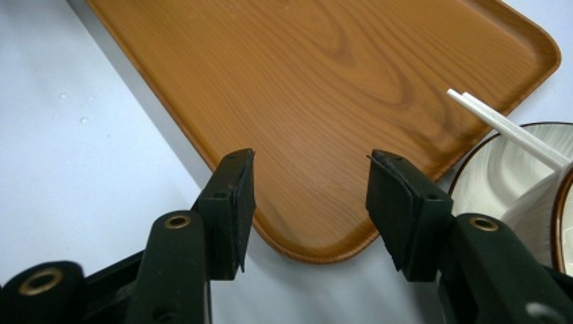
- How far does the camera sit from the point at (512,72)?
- Approximately 213 mm.
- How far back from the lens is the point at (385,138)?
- Approximately 173 mm.
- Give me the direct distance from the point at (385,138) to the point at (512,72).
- Approximately 125 mm.
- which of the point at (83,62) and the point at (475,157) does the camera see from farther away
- The point at (83,62).
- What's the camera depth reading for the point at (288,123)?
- Approximately 171 mm.
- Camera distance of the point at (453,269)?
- Approximately 67 mm.
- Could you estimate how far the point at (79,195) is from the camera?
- Approximately 141 mm.
